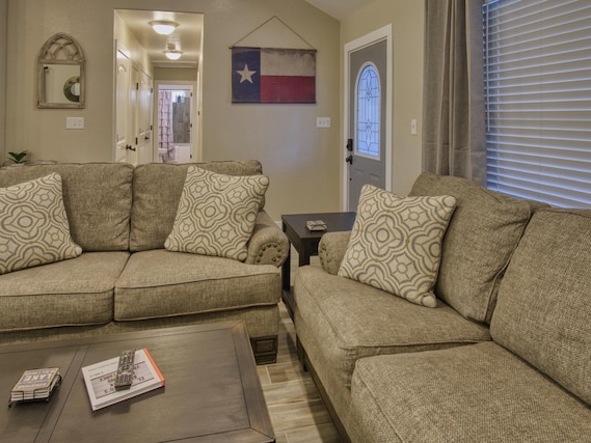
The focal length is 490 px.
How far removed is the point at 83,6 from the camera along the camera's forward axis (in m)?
4.79

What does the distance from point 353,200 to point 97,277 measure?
3.25 meters

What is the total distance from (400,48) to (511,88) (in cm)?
152

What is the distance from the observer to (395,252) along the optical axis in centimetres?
211

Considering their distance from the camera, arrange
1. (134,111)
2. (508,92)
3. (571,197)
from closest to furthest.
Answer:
(571,197) → (508,92) → (134,111)

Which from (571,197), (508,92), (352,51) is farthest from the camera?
(352,51)

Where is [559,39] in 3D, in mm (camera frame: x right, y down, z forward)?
(1223, -842, 2250)

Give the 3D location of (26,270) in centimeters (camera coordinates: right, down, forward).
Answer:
(-131, 24, 242)

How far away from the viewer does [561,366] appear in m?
1.36

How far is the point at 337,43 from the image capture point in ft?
17.6

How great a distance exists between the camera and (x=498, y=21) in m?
2.68

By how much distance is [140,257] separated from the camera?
269cm

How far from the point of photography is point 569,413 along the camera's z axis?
48.7 inches

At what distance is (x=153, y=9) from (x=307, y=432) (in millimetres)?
4451

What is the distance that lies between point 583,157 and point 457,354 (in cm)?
118

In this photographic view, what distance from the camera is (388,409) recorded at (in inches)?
52.0

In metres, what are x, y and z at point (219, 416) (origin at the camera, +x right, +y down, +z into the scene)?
(-0.20, 0.51, 1.29)

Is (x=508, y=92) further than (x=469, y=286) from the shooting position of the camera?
Yes

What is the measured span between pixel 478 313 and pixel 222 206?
4.79 feet

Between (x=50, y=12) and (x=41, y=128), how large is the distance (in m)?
1.10

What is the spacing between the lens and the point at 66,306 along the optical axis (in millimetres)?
2181

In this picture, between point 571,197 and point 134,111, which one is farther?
point 134,111

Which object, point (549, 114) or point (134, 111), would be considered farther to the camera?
point (134, 111)
